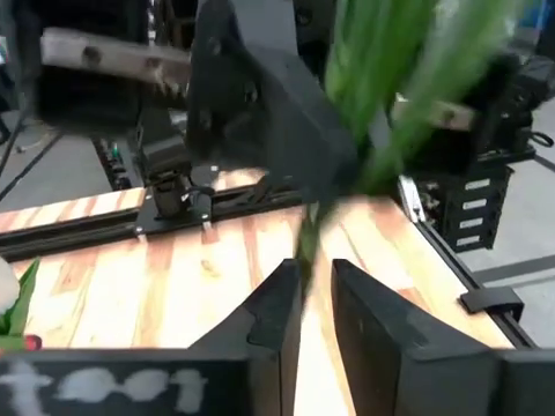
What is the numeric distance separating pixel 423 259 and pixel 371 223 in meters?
0.105

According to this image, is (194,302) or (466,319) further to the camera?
(194,302)

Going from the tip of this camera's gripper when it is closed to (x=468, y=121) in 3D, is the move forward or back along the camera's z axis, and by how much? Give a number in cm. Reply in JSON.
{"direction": "forward", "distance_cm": 5.1}

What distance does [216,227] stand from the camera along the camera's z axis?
0.624 meters

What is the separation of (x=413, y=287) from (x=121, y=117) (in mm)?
402

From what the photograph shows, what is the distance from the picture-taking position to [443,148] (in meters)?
0.170

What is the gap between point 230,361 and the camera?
35mm

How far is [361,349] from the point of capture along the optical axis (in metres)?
0.078

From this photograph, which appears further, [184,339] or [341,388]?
[184,339]

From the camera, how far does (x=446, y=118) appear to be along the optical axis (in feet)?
0.529

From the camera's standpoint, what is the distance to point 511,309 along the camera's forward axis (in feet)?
1.313

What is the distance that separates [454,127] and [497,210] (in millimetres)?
633

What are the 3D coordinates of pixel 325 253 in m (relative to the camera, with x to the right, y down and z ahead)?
(0.068, 0.064, 0.526)

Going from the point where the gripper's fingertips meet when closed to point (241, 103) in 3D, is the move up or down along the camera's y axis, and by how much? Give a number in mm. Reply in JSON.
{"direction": "up", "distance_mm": 55}

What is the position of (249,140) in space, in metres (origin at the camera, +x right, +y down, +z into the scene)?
(-0.009, -0.022, 0.121)

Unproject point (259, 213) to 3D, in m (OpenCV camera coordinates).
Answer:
(-0.030, 0.009, 0.640)

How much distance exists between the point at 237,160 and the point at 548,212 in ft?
7.639

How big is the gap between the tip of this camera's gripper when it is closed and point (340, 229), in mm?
468

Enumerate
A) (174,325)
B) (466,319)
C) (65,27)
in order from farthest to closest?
(174,325)
(466,319)
(65,27)

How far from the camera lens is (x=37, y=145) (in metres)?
3.567

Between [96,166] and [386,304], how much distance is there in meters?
3.232

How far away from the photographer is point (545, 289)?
152.1cm

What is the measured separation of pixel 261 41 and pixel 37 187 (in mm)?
3185

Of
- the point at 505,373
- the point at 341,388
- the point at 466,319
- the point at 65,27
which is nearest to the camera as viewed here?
the point at 505,373

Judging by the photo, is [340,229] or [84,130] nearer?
[84,130]

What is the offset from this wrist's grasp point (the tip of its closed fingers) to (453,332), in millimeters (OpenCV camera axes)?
(18, 1, -46)

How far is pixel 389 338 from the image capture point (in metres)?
0.063
